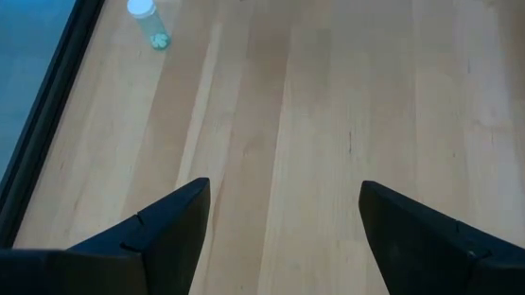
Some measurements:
sideways move to the bottle (cm): left: 13.0
Camera frame vertical offset sign from the gripper's centerline for the bottle: up
remaining stroke from the gripper tips to the bottle (cm): 24.0
